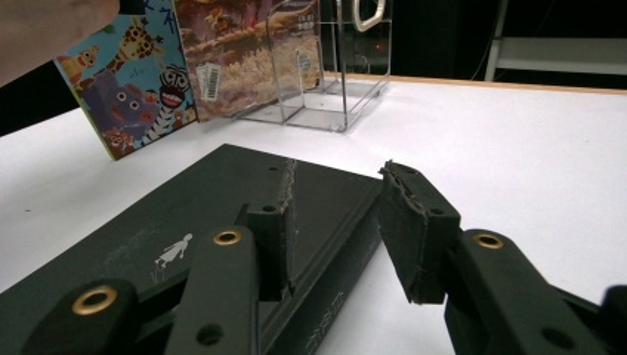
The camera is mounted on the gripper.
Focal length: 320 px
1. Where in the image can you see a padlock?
I can't spot any padlock.
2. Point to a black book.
column 184, row 222
